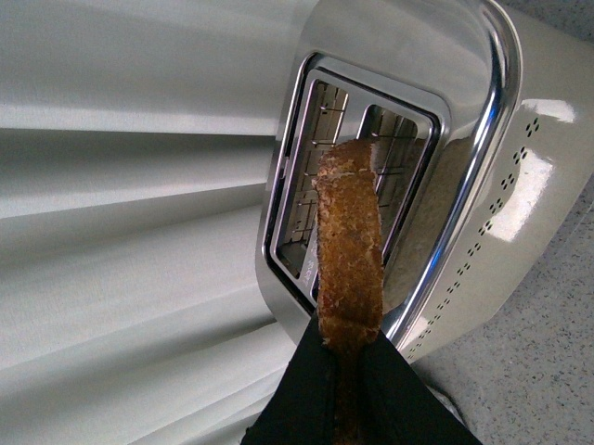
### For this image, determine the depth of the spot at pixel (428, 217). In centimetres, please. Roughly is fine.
18cm

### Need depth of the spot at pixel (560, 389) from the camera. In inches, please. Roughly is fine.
12in

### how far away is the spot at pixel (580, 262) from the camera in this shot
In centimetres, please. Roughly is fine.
28cm

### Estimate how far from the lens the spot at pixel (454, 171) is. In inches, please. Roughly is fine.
6in

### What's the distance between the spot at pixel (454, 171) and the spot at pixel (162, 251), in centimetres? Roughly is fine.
26cm

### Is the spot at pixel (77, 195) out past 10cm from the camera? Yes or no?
yes

